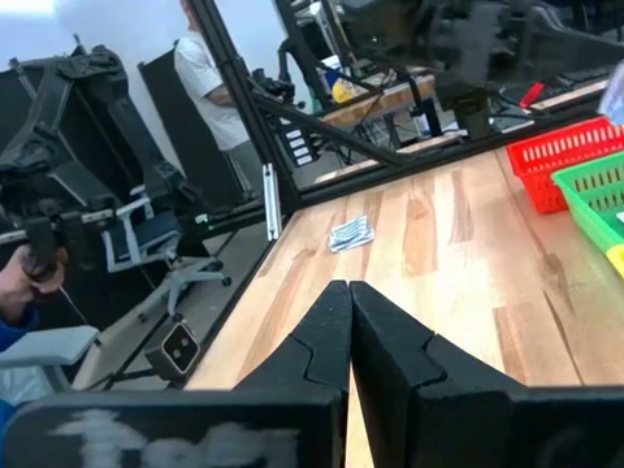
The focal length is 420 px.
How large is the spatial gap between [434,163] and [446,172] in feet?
0.17

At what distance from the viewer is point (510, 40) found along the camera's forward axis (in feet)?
1.02

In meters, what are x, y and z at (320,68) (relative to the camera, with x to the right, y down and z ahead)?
(0.041, -0.783, 1.996)

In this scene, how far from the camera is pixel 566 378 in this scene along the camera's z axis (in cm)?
27.8

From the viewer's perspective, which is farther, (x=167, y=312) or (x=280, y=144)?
(x=167, y=312)

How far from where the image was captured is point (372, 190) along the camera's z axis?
2.537ft

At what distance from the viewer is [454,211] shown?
560 millimetres

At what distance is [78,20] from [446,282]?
3888 millimetres

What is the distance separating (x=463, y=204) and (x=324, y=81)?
159.9 centimetres

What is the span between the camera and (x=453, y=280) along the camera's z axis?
42.6cm

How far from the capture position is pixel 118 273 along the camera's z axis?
10.259ft

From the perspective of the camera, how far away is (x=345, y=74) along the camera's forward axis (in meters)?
2.02

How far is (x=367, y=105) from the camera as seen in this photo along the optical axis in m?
1.83

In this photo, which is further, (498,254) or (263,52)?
(263,52)

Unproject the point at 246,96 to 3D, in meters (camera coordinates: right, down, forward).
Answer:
(-0.118, -0.248, 0.767)

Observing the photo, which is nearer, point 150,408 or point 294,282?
point 150,408

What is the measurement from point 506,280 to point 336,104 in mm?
1719
